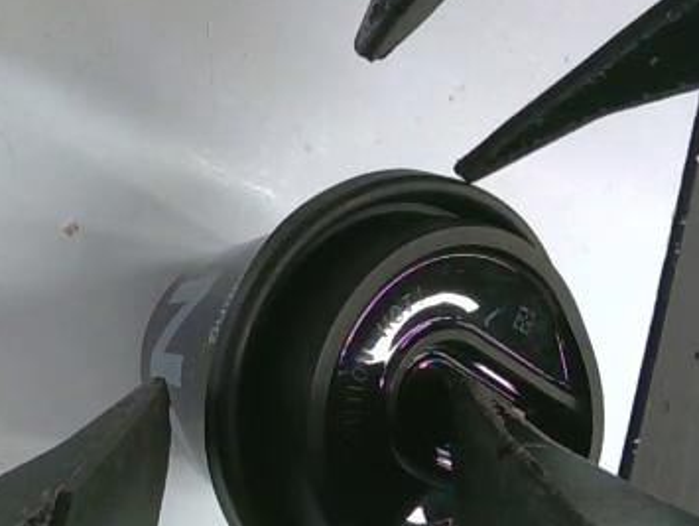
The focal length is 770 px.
Relative to the camera, point (662,511) sits at a depth of 8.7 centimetres.
Taking depth into account, point (375,463) and point (662,511) are 6.0 centimetres apart.
The camera sees point (375,463) at a depth of 13.8 centimetres.
